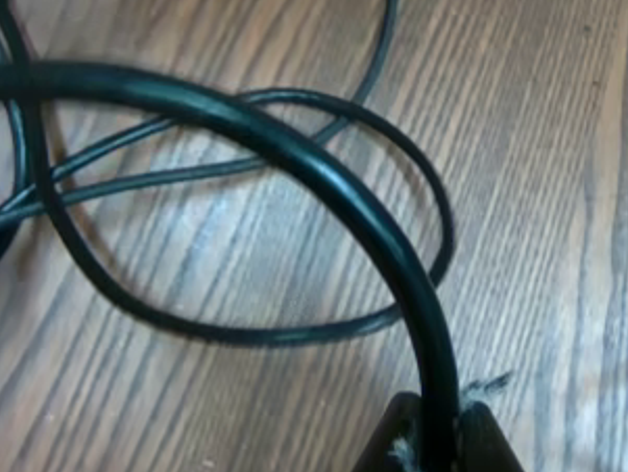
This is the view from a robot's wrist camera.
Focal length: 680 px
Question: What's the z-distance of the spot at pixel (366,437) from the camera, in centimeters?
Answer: 22.7 cm

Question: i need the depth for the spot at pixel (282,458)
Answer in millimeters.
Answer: 225 mm

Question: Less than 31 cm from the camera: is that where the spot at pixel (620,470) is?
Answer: yes

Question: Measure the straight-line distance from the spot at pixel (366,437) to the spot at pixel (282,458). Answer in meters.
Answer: 0.027 m

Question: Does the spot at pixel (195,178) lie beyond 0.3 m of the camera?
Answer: no

